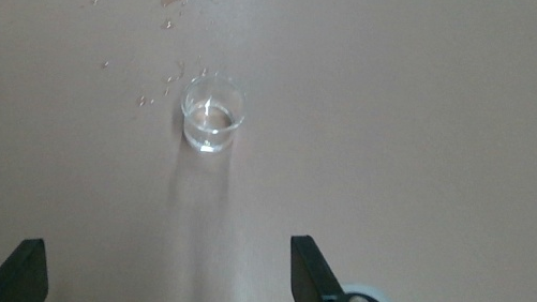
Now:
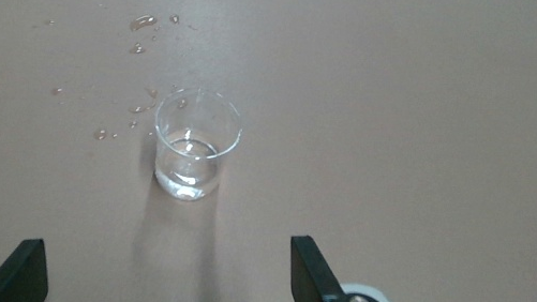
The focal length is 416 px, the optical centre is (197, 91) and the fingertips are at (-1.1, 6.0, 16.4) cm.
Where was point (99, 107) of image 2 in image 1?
[138, 78]
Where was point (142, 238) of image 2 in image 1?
[175, 181]
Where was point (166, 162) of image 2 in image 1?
[191, 128]
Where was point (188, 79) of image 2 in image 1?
[210, 51]
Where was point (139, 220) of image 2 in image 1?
[172, 169]
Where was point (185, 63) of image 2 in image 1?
[208, 36]
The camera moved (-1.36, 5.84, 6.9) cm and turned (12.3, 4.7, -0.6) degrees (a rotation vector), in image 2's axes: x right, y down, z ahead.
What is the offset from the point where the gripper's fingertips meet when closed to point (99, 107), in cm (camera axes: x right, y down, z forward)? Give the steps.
Match in image 1: (138, 78)
Lens distortion: small
Without the rotation = (138, 78) rotated by (-12.3, -4.7, 0.6) degrees = (101, 168)
Parallax in y = 168 - 107 = 61 px
Pixels from centre = 168 - 91 = 77 px
Depth = (focal length * move down - pixels from centre * move ahead) / parallax = (416 * 5.84 - 77 * 6.9) / 61 = (2429.44 - 531.3) / 61 = 1898.14 / 61 = 31.1 cm
Right of the camera = (x - centre x) * depth / focal length = (99 - 197) * 31.1 / 416 = -7.3 cm
Down from the camera = (y - centre y) * depth / focal length = (107 - 91) * 31.1 / 416 = 1.2 cm
From the fingertips = (right, down, depth) - fingertips = (-7.3, 1.2, 31.1) - (-1.1, 6.0, 16.4) = (-6.2, -4.8, 14.7) cm
Between the fingers? no
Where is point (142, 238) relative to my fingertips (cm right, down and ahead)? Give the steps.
Match in image 1: (175, 181)
Lens distortion: small
Without the rotation = (175, 181) rotated by (-12.3, -4.7, 0.6) degrees = (136, 281)
Parallax in y = 281 - 238 = 43 px
Pixels from centre = 281 - 91 = 190 px
Depth = (focal length * move down - pixels from centre * move ahead) / parallax = (416 * 5.84 - 190 * 6.9) / 43 = (2429.44 - 1311) / 43 = 1118.44 / 43 = 26.0 cm
Right of the camera = (x - centre x) * depth / focal length = (142 - 197) * 26.0 / 416 = -3.4 cm
Down from the camera = (y - centre y) * depth / focal length = (238 - 91) * 26.0 / 416 = 9.2 cm
From the fingertips = (right, down, depth) - fingertips = (-3.4, 9.2, 26.0) - (-1.1, 6.0, 16.4) = (-2.3, 3.2, 9.6) cm
Between the fingers? no
